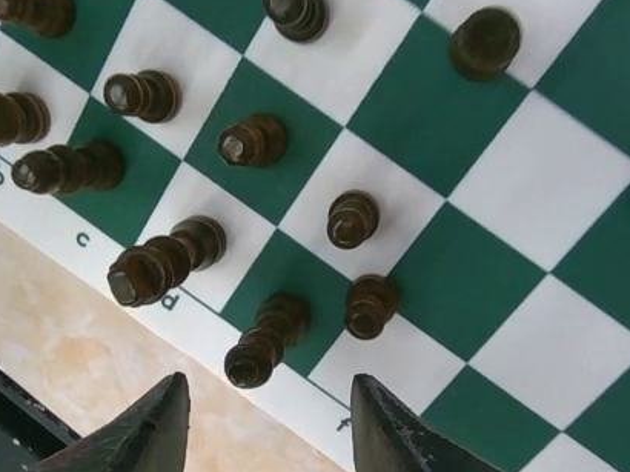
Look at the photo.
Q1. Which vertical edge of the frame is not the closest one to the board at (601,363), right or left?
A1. left

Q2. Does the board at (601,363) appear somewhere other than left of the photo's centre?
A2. yes

